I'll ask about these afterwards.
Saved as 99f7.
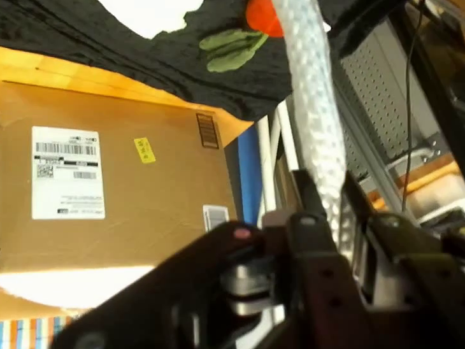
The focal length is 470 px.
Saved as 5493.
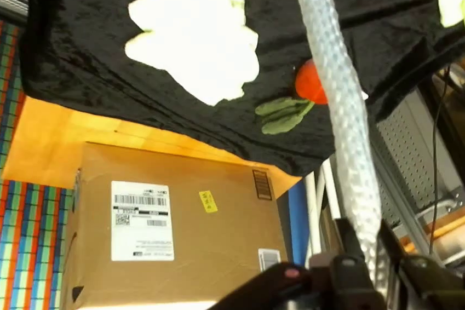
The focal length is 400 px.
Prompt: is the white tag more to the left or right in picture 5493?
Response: left

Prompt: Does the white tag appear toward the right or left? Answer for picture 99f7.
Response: left

